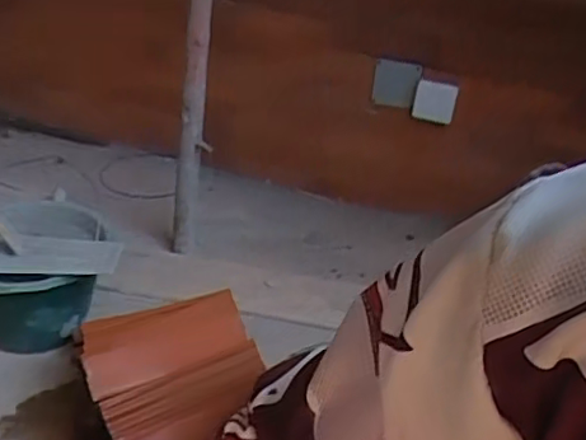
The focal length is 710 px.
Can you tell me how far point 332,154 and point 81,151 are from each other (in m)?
0.633

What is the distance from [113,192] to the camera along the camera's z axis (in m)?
1.659

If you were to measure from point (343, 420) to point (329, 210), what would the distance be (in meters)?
1.243

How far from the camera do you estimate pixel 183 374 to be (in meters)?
0.981

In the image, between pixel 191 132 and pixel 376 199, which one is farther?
pixel 376 199

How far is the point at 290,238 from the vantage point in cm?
156.2

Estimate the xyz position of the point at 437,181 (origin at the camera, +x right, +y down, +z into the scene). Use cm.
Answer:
(32.3, -8.6, 157.6)

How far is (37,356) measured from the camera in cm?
114.3

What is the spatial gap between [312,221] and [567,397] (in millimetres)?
1324

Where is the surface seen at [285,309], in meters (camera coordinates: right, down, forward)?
(-0.015, 0.175, 1.375)

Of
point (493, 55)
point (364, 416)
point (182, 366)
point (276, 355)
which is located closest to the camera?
point (364, 416)

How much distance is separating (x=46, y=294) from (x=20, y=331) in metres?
0.099

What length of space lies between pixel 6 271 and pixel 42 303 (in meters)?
0.077

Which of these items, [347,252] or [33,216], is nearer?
[33,216]

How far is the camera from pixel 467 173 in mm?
1544

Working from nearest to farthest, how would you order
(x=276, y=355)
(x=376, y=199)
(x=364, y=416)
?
(x=364, y=416) → (x=276, y=355) → (x=376, y=199)

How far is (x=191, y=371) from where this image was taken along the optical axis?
986mm

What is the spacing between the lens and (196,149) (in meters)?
1.364

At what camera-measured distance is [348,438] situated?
0.374m

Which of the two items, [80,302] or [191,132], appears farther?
[191,132]

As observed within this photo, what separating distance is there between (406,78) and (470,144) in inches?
7.93

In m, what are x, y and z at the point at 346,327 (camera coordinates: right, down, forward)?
(0.030, 0.060, 0.394)

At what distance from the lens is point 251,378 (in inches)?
39.28
